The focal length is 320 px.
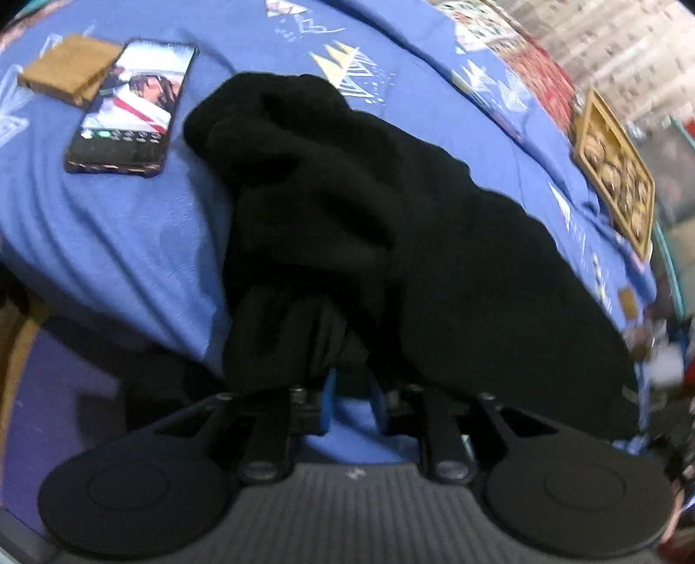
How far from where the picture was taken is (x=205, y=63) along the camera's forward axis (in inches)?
8.30

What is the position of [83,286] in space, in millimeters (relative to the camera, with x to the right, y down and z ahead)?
(-155, -6, 136)

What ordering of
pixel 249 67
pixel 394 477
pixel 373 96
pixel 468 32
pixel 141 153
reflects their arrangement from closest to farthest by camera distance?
1. pixel 394 477
2. pixel 141 153
3. pixel 249 67
4. pixel 373 96
5. pixel 468 32

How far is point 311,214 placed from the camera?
139 mm

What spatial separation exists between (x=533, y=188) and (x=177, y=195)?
0.521 metres

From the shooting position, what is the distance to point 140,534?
0.110ft

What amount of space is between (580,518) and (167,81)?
31.9 cm

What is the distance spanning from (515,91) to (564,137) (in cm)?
17.4

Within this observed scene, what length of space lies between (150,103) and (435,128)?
0.325m

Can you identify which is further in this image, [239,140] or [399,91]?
[399,91]

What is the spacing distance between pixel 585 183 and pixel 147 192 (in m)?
0.803

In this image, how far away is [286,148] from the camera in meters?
0.138

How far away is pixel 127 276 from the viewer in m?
0.145

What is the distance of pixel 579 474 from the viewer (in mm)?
48

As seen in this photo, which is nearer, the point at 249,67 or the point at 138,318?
the point at 138,318

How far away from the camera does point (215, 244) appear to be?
17.7 cm

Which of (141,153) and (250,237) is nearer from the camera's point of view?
(250,237)

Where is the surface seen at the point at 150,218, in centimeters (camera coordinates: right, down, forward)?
(-12.2, -4.7, 16.0)

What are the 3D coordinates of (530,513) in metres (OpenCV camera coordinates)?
(0.031, 0.039, 0.042)

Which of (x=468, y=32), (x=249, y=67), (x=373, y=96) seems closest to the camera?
(x=249, y=67)

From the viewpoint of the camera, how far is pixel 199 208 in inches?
7.02

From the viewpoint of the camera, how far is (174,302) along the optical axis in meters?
0.155

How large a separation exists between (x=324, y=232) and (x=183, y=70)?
216 mm
